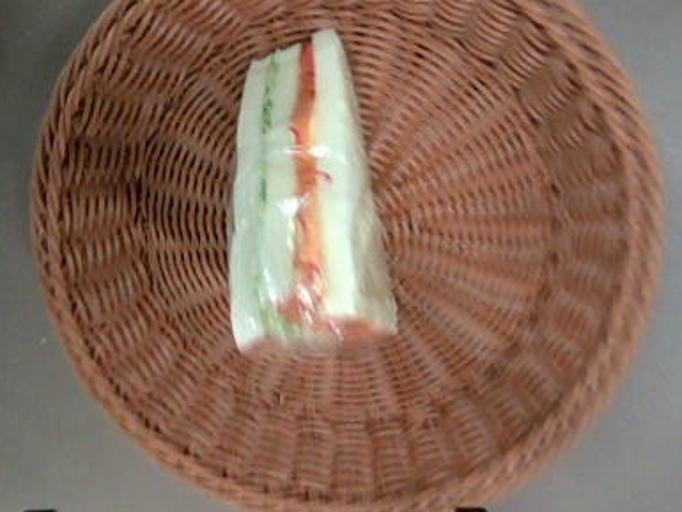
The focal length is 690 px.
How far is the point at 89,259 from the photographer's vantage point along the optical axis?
352mm

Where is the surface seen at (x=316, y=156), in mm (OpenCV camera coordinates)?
(-10, -40, 274)

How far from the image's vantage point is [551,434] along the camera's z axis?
32.4 cm

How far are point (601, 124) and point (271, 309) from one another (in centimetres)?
16.4

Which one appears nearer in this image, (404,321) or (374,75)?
(374,75)

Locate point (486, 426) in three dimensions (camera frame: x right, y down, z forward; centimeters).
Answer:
(7.4, 8.6, 34.9)

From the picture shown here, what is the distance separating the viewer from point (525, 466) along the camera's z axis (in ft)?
1.079

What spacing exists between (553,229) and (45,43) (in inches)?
11.21

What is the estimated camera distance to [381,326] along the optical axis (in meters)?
0.290

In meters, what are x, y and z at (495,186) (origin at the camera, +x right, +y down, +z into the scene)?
(0.077, -0.035, 0.342)

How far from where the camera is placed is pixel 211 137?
13.92 inches

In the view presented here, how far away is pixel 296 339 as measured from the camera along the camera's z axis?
0.247 m

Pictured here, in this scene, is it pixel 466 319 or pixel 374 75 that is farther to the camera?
pixel 466 319

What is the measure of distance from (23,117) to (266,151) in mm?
175

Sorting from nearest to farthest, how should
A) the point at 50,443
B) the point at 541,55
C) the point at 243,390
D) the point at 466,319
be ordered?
the point at 541,55
the point at 466,319
the point at 243,390
the point at 50,443

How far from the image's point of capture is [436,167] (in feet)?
1.119

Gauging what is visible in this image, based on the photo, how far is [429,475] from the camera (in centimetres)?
34.8

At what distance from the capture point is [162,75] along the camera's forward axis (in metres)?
0.341

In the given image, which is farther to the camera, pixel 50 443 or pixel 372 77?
pixel 50 443

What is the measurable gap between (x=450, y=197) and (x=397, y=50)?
0.252ft

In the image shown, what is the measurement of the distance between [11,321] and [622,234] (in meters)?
0.338

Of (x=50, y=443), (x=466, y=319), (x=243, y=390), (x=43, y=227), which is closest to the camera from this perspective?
(x=43, y=227)

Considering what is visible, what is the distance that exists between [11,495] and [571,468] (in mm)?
339
